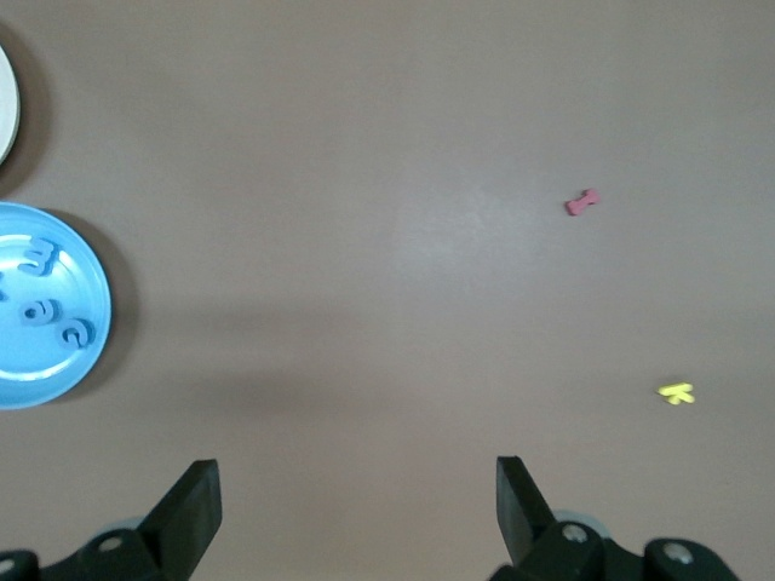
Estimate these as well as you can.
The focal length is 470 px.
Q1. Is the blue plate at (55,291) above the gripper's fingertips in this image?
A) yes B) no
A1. A)

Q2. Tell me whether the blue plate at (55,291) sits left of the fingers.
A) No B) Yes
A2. B)

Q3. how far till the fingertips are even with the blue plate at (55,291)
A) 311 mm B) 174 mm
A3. A)

